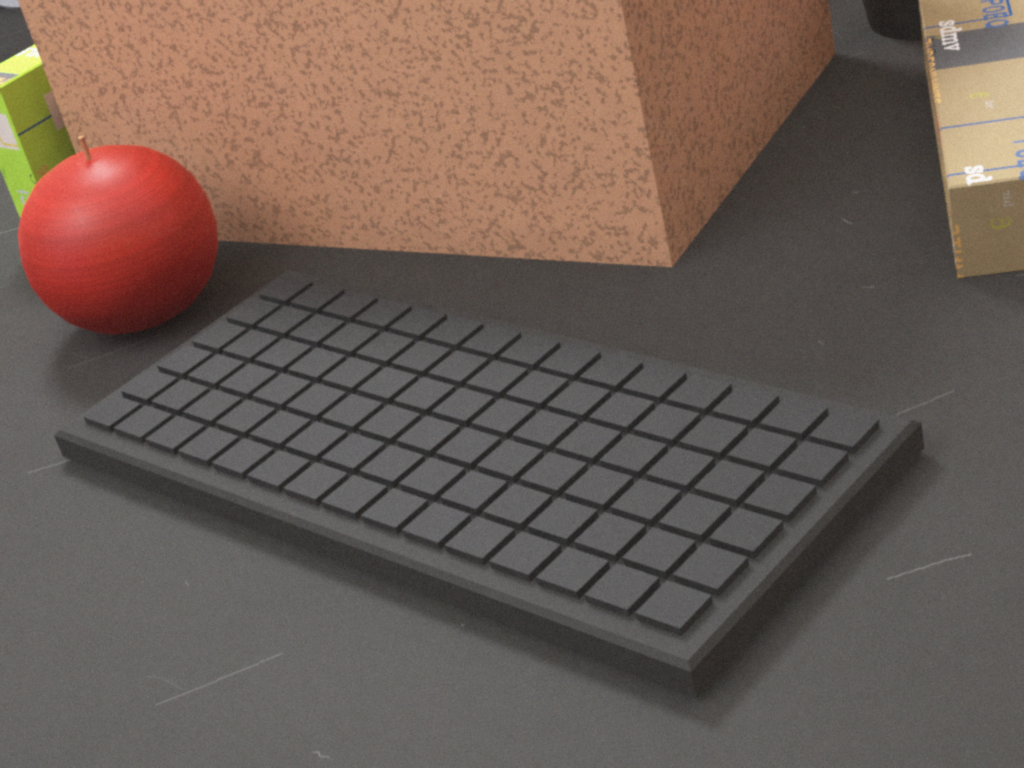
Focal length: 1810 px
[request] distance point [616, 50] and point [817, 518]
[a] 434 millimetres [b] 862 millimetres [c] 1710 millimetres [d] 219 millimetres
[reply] [d]
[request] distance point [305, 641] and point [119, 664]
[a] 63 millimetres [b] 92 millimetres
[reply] [a]
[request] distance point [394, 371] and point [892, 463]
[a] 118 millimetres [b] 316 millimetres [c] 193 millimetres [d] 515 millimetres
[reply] [c]
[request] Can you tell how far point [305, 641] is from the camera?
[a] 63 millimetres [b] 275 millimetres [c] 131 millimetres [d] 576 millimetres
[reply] [d]
